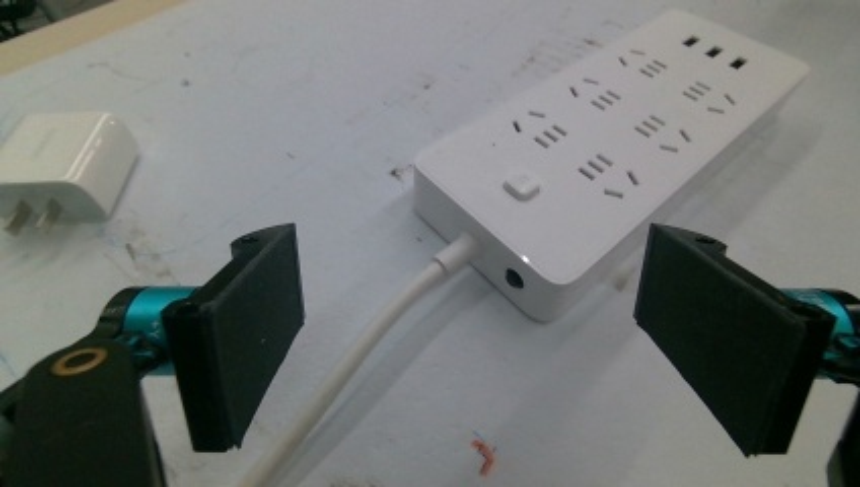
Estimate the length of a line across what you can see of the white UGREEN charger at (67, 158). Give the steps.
Actual size ≈ 5.2 cm
Endpoints: (66, 115), (70, 222)
Apparent size = sqrt((70 - 66)^2 + (222 - 115)^2) = 107 px
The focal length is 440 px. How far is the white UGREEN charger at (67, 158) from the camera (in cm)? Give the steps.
Depth = focal length * actual size / apparent size = 440 * 5.2 / 107 = 21.4 cm
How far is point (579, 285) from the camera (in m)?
0.16
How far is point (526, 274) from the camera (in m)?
0.16
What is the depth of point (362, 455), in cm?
15.0
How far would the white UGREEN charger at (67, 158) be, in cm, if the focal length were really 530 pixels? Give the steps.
Depth = focal length * actual size / apparent size = 530 * 5.2 / 107 = 25.8 cm
